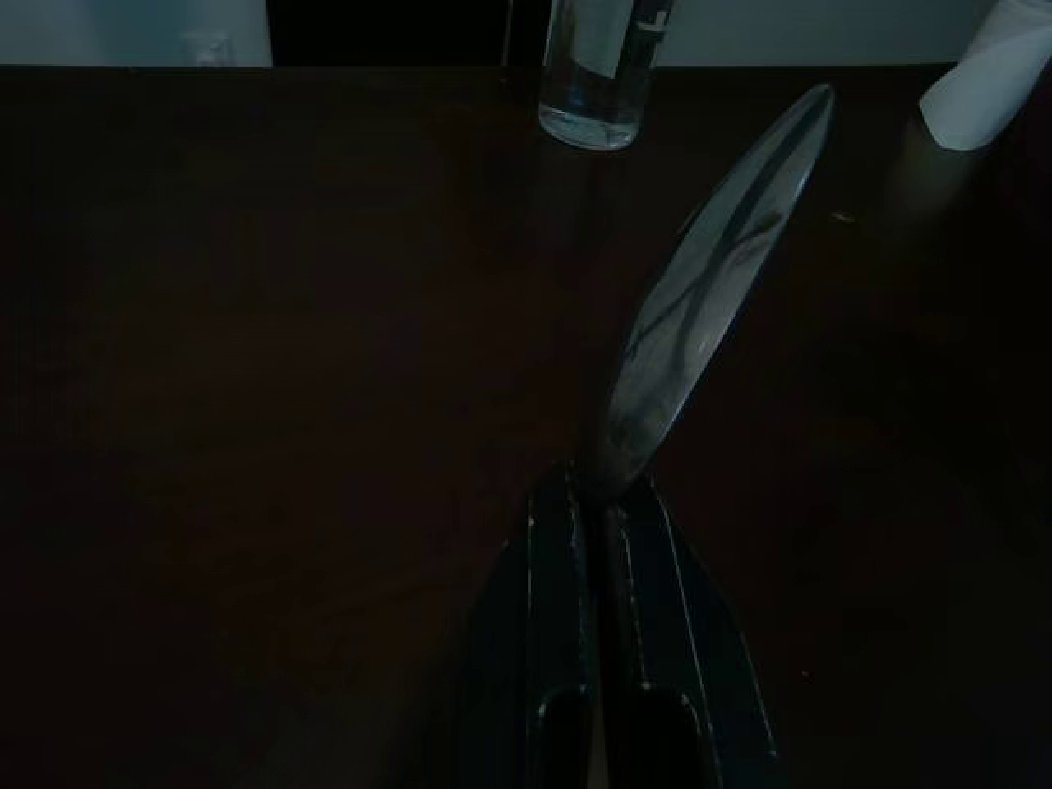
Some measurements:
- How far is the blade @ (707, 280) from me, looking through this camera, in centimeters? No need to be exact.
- About 8 cm from the camera.
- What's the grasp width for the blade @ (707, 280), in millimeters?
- Probably around 10 mm.
